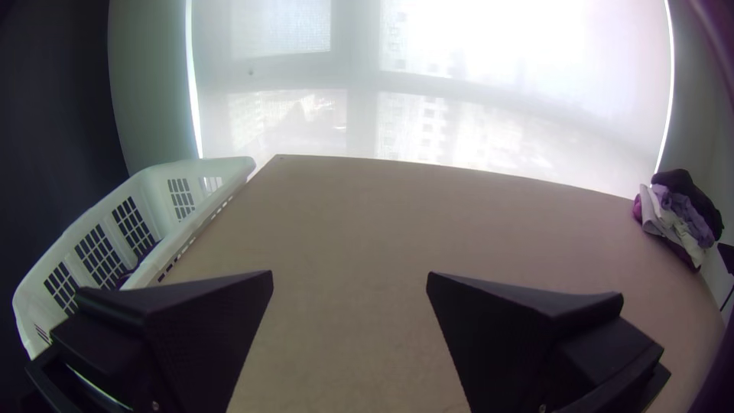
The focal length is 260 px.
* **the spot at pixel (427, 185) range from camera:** 47.6 centimeters.
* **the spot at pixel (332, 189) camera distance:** 45.4 centimeters.
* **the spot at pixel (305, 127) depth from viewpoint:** 75.1 centimeters.
